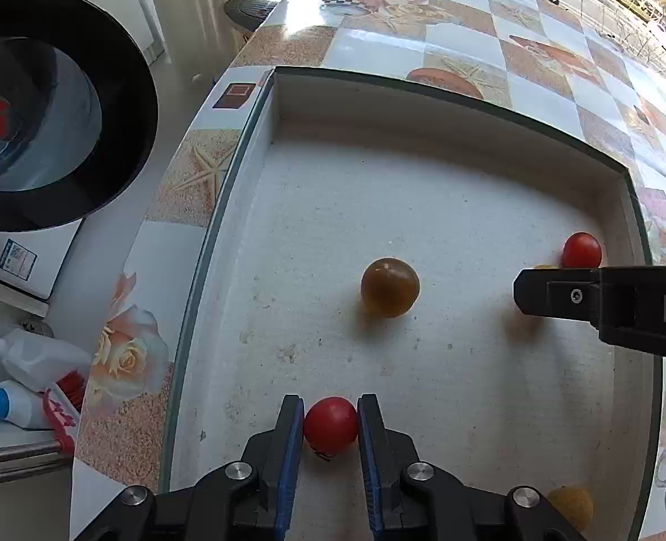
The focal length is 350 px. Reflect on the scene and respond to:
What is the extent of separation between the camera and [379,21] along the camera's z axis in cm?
22.8

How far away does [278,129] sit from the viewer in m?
0.175

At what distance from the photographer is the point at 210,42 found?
817 millimetres

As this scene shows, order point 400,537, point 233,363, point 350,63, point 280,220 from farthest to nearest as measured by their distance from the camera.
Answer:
point 350,63 → point 280,220 → point 233,363 → point 400,537

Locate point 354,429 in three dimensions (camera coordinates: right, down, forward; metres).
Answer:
(0.007, 0.053, 0.107)

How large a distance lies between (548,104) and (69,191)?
2.216ft

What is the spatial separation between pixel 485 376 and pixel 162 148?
1001 millimetres

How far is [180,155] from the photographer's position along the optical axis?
174 mm

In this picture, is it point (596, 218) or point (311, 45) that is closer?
point (596, 218)

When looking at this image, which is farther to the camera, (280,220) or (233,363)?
(280,220)

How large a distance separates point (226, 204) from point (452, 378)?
113 millimetres

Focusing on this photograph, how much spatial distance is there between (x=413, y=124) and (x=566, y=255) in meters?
0.104

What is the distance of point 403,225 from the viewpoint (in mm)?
156

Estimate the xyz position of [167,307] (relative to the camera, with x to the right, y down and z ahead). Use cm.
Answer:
(-7.5, 1.5, 14.3)

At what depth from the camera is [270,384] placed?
129 millimetres

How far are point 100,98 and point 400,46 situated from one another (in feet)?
1.226

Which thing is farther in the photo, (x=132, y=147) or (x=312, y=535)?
(x=132, y=147)

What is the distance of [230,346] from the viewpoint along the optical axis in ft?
0.441

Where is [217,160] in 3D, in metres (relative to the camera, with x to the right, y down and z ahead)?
(-0.061, -0.060, 0.171)

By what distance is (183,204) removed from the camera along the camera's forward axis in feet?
0.531

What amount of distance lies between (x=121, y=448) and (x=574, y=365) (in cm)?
21.9

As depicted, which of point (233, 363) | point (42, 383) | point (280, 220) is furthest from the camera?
point (42, 383)

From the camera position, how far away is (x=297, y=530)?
0.107 metres
